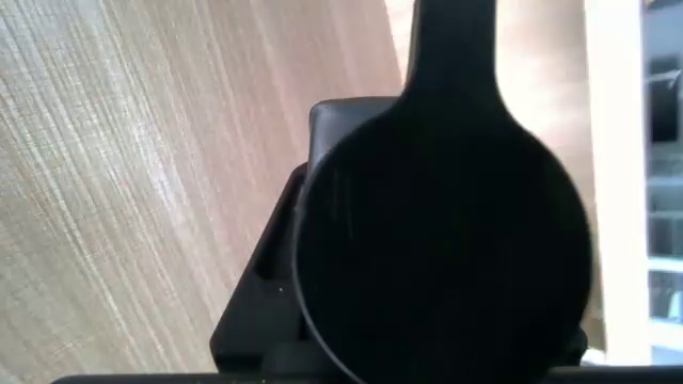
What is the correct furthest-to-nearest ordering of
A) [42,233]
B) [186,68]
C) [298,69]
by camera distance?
[298,69] → [186,68] → [42,233]

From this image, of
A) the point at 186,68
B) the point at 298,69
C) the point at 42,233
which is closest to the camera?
the point at 42,233

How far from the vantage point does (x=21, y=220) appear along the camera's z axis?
0.197m

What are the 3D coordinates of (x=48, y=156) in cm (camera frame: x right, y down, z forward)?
(-17.3, -2.0, 20.4)

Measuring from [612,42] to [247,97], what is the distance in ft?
0.850

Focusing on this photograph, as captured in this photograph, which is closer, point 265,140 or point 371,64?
point 265,140

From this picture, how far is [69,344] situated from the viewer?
0.703 ft

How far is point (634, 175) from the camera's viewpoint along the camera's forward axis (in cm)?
22.2

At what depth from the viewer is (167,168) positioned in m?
0.252

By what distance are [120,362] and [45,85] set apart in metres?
0.182

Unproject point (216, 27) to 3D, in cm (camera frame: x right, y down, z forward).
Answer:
(-10.0, -12.9, 27.5)

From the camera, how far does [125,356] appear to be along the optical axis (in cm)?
23.6

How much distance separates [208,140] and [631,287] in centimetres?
33.5

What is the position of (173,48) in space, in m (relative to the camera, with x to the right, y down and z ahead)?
(-0.122, -0.103, 0.252)

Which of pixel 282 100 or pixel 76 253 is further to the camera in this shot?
pixel 282 100

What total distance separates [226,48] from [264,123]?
67 millimetres

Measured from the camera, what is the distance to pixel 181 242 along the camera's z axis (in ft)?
0.857

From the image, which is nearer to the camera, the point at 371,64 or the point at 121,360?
the point at 121,360

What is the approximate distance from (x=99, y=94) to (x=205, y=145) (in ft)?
0.246

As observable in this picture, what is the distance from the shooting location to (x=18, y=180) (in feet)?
0.640

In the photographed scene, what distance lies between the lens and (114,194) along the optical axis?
22.9cm

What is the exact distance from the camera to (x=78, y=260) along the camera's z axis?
0.216 meters

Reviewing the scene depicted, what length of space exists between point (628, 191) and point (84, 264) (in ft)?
1.164
